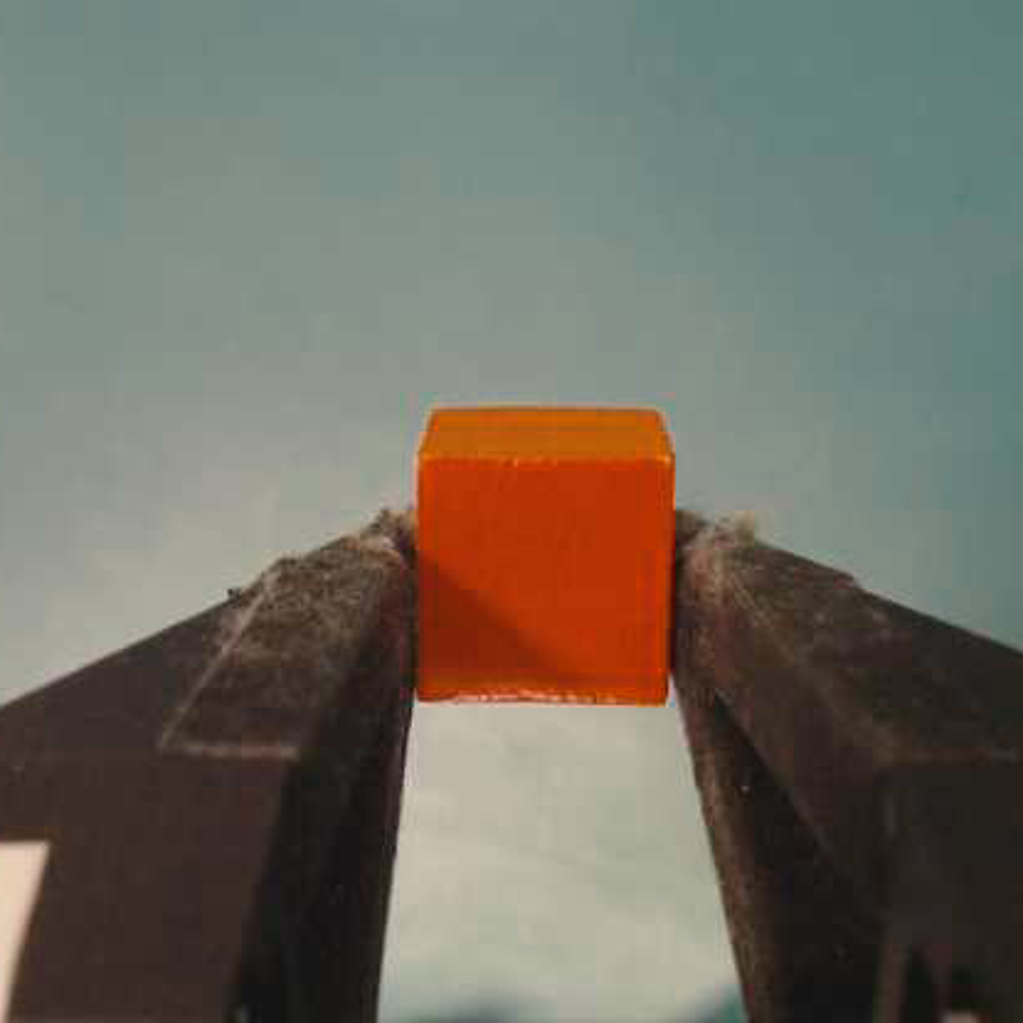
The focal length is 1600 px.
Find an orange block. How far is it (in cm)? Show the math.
Location: (543, 553)
Endpoints: (544, 407), (544, 701)
Size in the image = 701 - 407 = 294 px
True size ≈ 2.7 cm
Depth = focal length * true size / size in the image = 1600 * 2.7 / 294 = 14.7 cm
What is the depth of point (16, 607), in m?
0.385
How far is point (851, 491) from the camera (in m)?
0.361
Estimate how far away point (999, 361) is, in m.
0.349
